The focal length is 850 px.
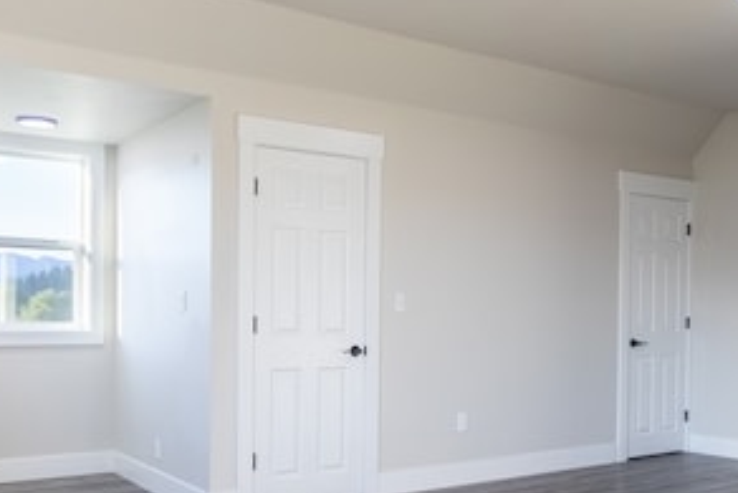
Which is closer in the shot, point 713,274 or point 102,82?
point 102,82

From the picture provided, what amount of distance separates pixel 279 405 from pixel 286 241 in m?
0.96

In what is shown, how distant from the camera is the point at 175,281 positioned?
5.19m

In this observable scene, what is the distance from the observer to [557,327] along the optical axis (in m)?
6.16

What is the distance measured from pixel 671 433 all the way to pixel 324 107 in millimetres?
3954

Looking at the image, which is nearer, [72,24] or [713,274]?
[72,24]

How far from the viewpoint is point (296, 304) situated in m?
5.03

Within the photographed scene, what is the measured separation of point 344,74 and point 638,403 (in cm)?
352

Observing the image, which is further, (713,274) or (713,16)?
(713,274)

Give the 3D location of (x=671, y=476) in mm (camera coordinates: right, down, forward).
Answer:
(2143, 1630, 5782)

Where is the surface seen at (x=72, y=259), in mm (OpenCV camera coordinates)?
(-2113, 106, 6175)

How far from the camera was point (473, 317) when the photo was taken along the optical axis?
5.75 metres

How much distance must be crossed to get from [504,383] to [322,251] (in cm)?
169

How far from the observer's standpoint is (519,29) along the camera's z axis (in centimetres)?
486

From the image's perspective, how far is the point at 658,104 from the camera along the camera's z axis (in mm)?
6355

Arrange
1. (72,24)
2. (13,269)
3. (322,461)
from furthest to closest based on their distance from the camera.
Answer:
(13,269) > (322,461) > (72,24)

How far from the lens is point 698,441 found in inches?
267

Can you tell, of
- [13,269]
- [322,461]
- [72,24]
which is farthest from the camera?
[13,269]

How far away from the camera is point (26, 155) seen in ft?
19.8

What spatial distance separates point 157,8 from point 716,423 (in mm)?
5221

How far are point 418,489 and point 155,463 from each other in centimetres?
169

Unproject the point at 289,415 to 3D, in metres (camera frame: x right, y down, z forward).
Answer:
(-0.46, 1.00, 4.95)

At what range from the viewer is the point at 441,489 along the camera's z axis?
17.7 feet
